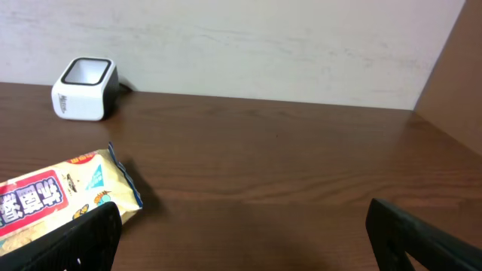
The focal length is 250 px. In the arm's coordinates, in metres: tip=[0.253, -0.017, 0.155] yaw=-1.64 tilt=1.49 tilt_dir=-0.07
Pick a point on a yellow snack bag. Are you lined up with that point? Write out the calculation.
Yellow snack bag: at (49, 196)
Going straight down, the gripper lands: below the picture
Gap right in the picture ~ -0.173 m
Gap up in the picture ~ 0.103 m
Picture right, in the arm's axes = (cos(yaw), sin(yaw)) = (cos(-1.64), sin(-1.64)) = (-0.069, -0.998)
Picture up, in the arm's axes = (-sin(yaw), cos(yaw)) = (0.998, -0.069)
Move = gap right * picture right + gap up * picture up = -0.173 * (-0.069, -0.998) + 0.103 * (0.998, -0.069) = (0.115, 0.166) m
Target = tip + move = (0.253, -0.017) + (0.115, 0.166) = (0.368, 0.149) m
Distance to move = sqrt(0.115**2 + 0.166**2) = 0.202 m
Lined up (within 0.02 m)? 0.202 >= 0.02, so no
